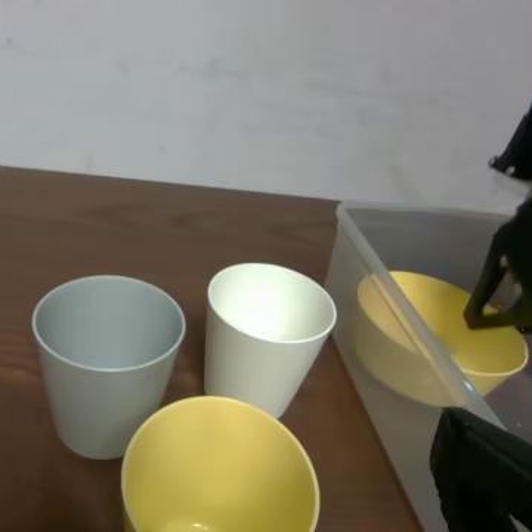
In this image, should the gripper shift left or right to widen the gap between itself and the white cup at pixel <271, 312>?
left

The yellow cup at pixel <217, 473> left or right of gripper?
right

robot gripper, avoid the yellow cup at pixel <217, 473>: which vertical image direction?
up

